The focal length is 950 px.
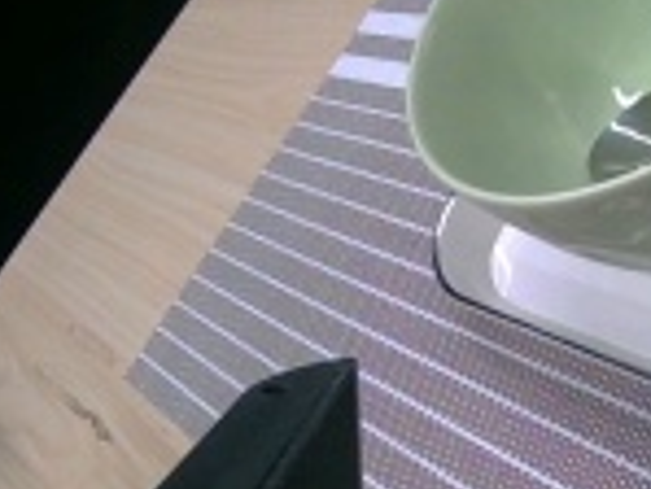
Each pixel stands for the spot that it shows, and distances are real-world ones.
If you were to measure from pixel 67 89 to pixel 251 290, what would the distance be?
490mm

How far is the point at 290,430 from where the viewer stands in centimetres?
8.6

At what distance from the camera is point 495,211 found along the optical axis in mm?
194

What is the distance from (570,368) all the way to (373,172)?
5.51 inches

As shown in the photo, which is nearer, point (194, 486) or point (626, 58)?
point (194, 486)

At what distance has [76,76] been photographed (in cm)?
82.1

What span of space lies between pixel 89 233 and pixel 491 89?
317mm

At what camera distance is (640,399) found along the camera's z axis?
8.66 inches

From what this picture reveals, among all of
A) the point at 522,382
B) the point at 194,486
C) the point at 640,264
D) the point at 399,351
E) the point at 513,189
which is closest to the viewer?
the point at 194,486

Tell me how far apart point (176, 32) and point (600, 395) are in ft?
1.355

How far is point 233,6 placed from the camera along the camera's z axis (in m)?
0.546

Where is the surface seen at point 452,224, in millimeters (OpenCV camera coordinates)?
(37, -6, 280)

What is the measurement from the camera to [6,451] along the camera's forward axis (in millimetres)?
453

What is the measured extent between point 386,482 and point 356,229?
109 mm

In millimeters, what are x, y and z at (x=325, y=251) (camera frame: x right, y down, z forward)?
(1, 3, 356)

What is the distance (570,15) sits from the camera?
253mm

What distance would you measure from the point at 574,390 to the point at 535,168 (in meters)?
0.058

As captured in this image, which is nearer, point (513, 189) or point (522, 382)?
point (513, 189)

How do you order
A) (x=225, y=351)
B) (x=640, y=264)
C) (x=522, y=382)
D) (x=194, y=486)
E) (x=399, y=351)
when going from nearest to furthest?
(x=194, y=486) → (x=640, y=264) → (x=522, y=382) → (x=399, y=351) → (x=225, y=351)

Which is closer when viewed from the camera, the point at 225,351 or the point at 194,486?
the point at 194,486

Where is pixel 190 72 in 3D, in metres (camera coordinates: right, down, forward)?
(-0.066, -0.088, 0.538)

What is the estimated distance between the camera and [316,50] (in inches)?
17.69

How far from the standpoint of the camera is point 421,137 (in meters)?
0.220
